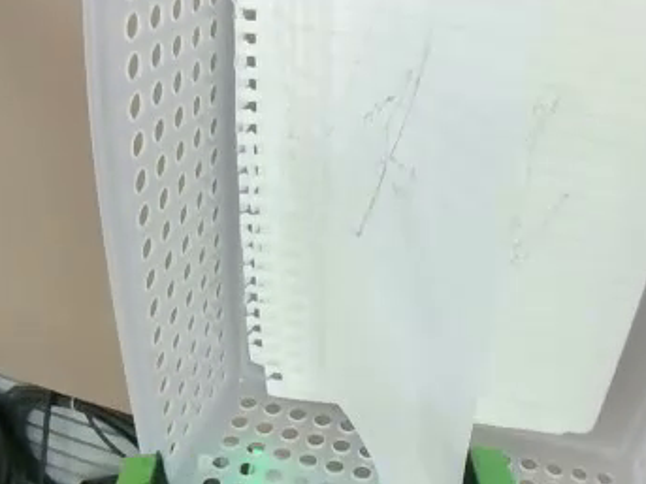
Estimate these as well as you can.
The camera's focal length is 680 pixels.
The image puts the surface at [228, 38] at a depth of 23.8 cm.
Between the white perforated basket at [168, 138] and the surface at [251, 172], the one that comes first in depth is the white perforated basket at [168, 138].
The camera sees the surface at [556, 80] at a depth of 21.4 cm.
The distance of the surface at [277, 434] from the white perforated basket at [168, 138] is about 14.9 cm.
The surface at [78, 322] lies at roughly 33.5 cm from the camera.
